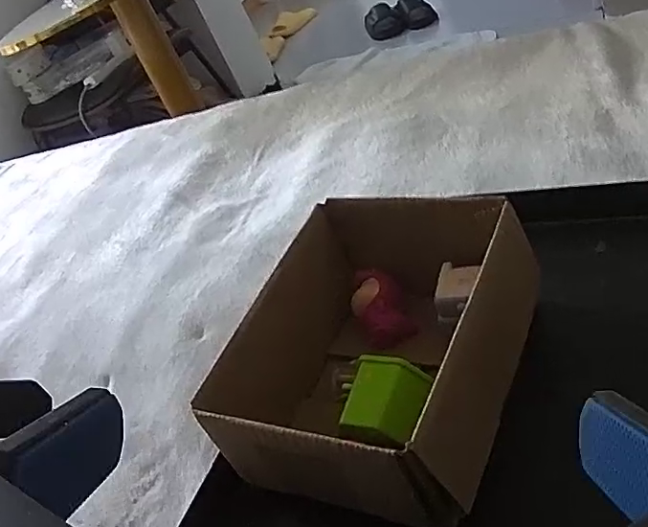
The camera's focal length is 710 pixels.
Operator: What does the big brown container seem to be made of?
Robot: It seems to be made of cardboard.
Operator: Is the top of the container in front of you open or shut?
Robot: It is open, so the things inside can be seen.
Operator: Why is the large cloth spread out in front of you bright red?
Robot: The large cloth isn't red; it is white or pale grey.
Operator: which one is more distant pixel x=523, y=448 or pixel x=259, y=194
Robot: pixel x=259, y=194
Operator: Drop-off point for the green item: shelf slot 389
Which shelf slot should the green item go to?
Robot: Shelf slot 389.
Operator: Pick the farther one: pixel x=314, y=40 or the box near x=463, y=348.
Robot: pixel x=314, y=40
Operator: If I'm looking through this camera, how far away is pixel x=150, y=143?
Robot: about 114.6 centimeters
